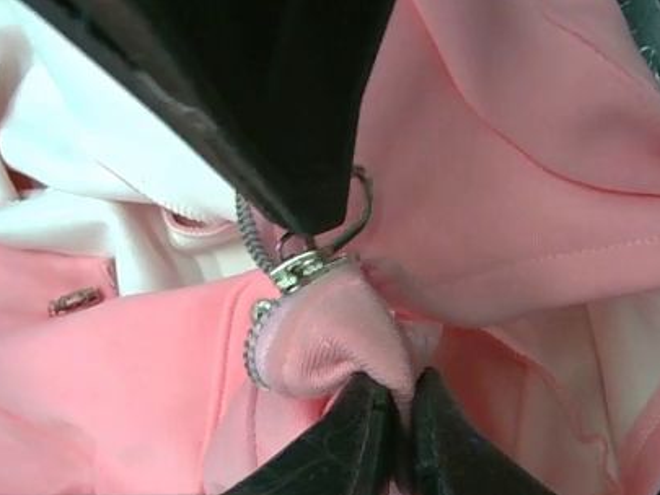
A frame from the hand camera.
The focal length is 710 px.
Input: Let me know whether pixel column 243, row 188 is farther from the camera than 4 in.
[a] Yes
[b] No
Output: a
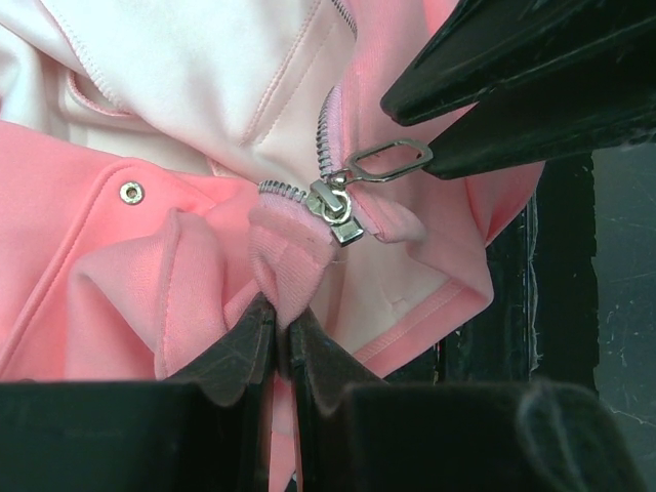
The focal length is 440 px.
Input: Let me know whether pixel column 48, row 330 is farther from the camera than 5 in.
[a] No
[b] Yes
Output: b
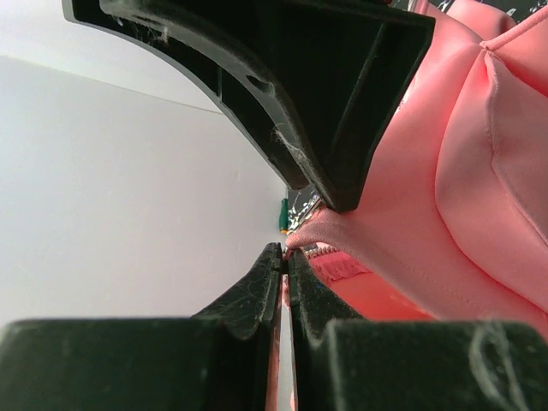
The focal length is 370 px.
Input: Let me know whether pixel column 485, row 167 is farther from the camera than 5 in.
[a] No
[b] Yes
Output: b
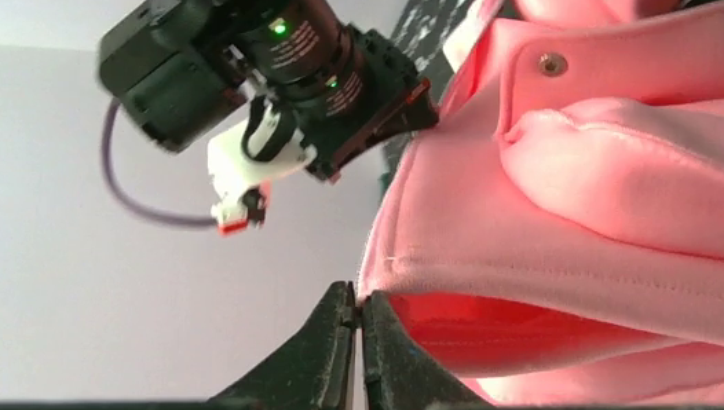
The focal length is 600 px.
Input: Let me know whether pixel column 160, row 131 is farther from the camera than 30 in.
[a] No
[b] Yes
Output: a
